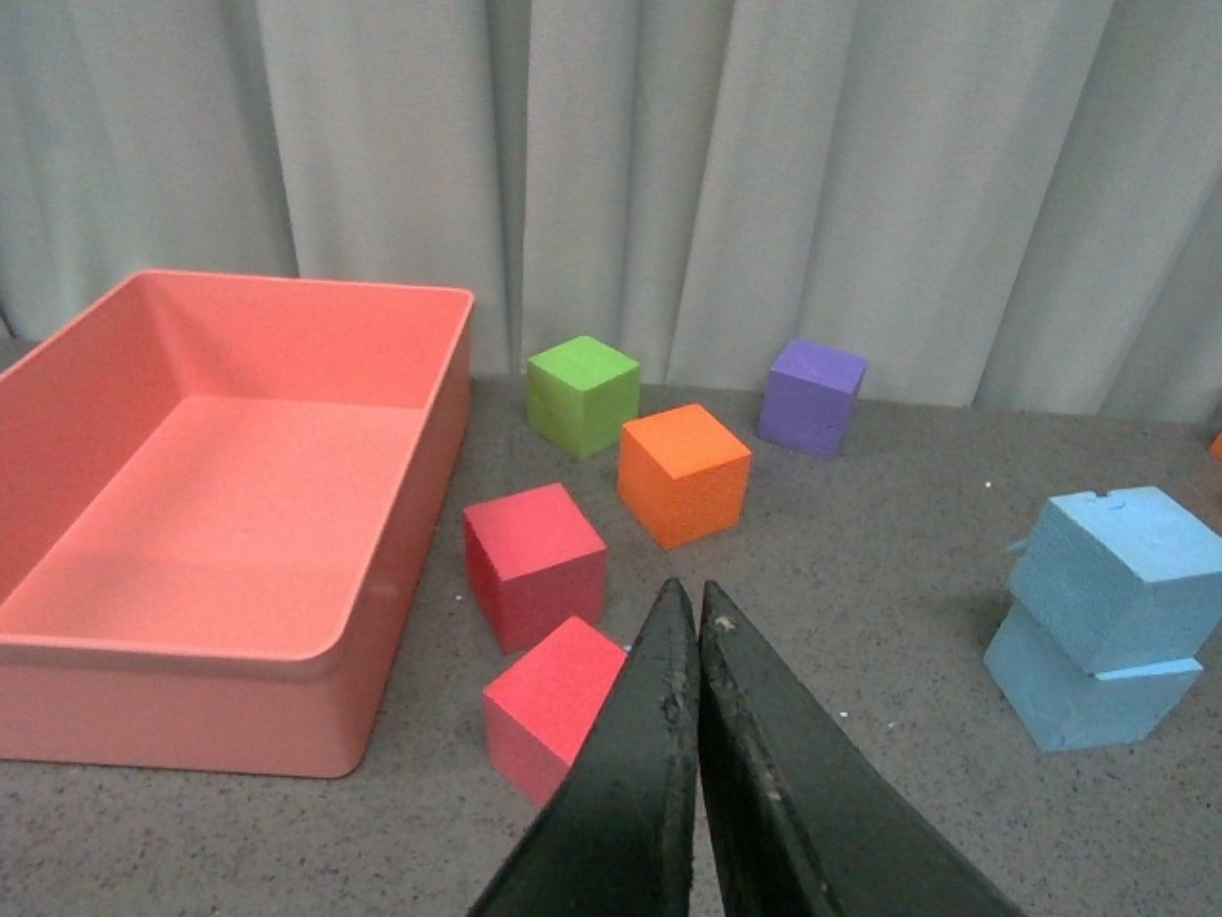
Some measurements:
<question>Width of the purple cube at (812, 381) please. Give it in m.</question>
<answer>0.063</answer>
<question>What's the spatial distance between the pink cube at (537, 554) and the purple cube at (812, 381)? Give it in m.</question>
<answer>0.265</answer>
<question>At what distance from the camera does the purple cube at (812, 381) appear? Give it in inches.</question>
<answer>21.7</answer>
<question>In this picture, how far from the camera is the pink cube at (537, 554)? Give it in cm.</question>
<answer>39.4</answer>
